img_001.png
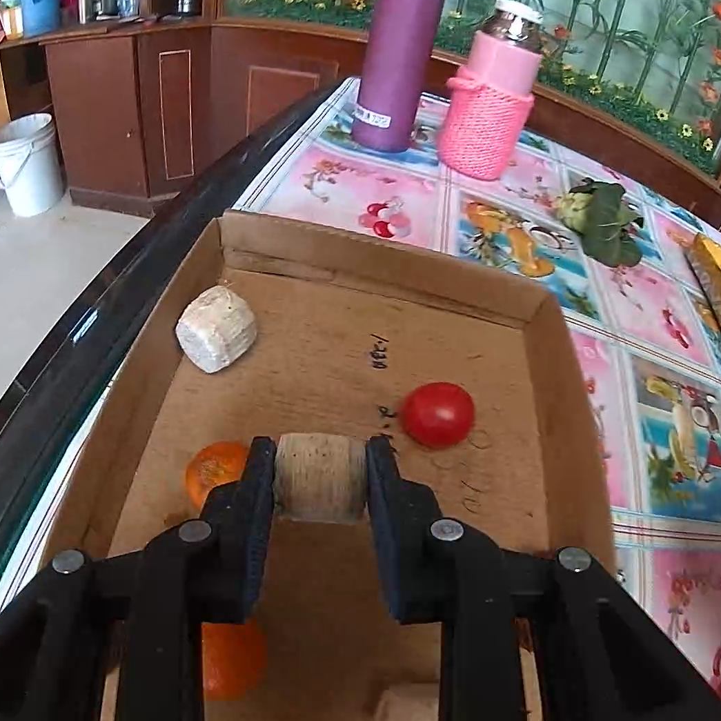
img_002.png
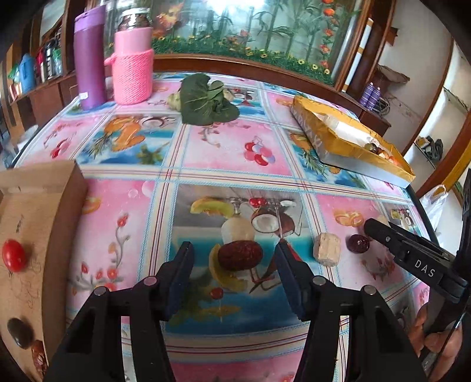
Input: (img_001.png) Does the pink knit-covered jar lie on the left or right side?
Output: right
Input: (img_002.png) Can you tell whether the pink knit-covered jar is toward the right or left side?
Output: left
